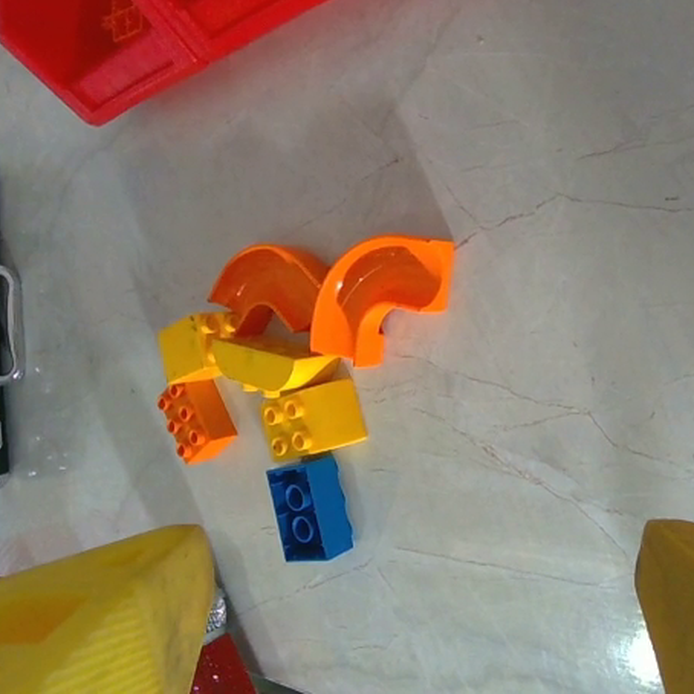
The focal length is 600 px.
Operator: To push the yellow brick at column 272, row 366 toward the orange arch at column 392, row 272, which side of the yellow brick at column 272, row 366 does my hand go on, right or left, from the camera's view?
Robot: Left
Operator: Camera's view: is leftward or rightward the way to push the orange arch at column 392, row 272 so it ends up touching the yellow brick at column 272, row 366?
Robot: Leftward
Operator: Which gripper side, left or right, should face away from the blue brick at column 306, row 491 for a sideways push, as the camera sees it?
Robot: Right
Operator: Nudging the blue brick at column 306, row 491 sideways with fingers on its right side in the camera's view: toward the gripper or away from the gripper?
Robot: Away from the gripper
